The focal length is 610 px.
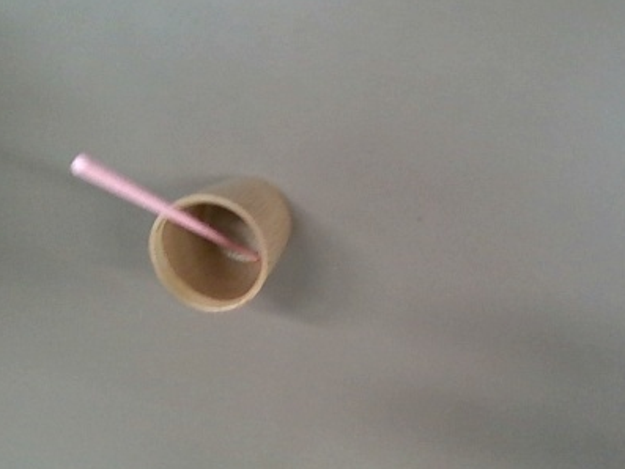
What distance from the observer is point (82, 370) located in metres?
0.584

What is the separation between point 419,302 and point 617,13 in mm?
281

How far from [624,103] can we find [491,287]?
0.184 metres

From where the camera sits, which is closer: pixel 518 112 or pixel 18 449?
pixel 518 112

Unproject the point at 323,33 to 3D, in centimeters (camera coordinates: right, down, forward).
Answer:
(1.0, -15.9, 50.2)

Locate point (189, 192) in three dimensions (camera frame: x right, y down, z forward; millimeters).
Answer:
(-105, -35, 539)

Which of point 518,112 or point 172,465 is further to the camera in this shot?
point 172,465

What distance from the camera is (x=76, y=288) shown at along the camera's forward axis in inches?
22.33

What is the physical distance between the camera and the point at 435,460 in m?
0.568

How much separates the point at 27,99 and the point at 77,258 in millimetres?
140

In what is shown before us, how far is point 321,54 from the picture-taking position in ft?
1.657

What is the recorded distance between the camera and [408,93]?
0.504 m

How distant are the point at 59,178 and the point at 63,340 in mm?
152

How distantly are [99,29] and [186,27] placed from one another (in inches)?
2.81

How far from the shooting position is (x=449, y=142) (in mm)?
508

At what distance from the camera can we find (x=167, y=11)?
0.511 meters

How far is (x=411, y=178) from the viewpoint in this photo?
1.697 ft

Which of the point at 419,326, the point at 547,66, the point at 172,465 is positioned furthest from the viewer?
the point at 172,465

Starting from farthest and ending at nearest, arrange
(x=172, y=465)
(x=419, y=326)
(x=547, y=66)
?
(x=172, y=465)
(x=419, y=326)
(x=547, y=66)

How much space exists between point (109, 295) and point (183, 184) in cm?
12.6

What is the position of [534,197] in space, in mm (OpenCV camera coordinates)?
(188, -31, 510)

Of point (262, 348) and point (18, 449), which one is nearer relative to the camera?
point (262, 348)

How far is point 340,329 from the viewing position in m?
0.551
